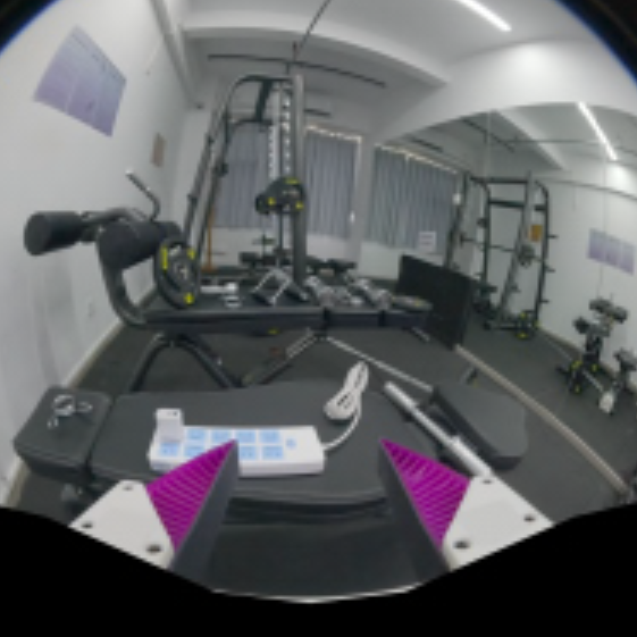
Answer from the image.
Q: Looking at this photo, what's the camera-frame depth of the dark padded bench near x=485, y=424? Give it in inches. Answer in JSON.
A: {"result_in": 25.2}
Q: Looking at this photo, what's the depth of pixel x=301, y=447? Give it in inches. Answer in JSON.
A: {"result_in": 18.7}
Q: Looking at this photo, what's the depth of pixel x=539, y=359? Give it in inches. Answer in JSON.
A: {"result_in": 103.7}
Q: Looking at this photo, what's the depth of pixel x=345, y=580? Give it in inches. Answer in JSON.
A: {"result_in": 25.4}
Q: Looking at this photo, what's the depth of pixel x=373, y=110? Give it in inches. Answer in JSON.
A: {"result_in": 151.0}
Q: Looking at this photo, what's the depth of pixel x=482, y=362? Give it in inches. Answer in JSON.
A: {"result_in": 90.4}
